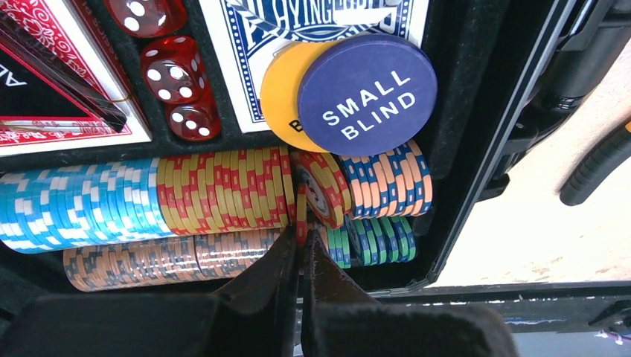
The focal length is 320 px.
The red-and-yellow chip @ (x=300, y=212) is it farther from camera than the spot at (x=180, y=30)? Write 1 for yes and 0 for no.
1
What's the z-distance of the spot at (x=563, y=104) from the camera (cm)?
12.7cm.
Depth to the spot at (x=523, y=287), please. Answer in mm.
340mm.
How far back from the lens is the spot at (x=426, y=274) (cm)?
17.9cm.
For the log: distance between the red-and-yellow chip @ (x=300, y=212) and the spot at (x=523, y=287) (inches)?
12.9in.
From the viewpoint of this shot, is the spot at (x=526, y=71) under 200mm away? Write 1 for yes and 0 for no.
1
